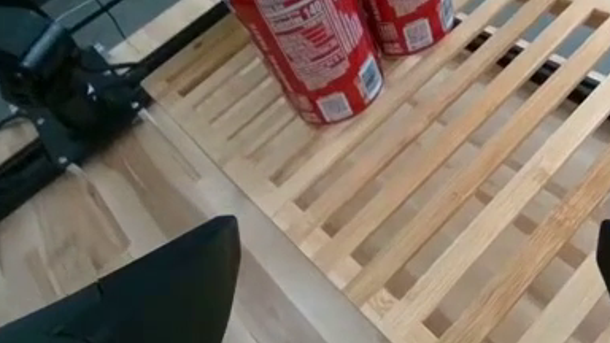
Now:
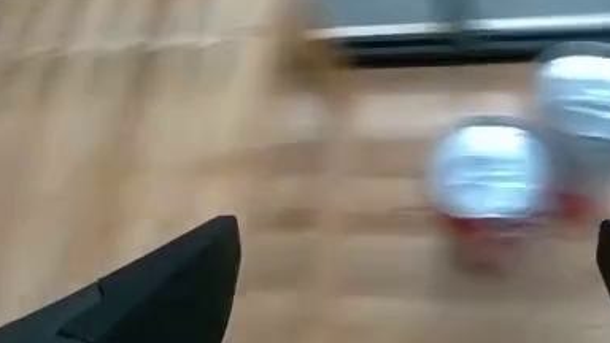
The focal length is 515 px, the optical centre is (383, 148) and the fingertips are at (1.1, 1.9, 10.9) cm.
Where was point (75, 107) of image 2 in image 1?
[576, 139]
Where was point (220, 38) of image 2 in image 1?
out of view
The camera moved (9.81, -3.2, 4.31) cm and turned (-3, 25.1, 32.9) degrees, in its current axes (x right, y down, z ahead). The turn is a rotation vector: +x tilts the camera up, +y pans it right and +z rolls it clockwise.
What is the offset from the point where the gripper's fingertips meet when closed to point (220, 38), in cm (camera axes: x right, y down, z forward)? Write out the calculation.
In image 1: out of view, so can't triangulate
Depth by eye: about 25.4 cm
Right of the camera = (x - centre x) * depth / focal length = (220 - 383) * 25.4 / 515 = -8.0 cm
Down from the camera = (y - centre y) * depth / focal length = (38 - 148) * 25.4 / 515 = -5.4 cm
From the fingertips = (right, down, depth) - fingertips = (-8.0, -5.4, 25.4) - (1.1, 1.9, 10.9) = (-9.1, -7.3, 14.5) cm
Is that point where the fingertips would close? no
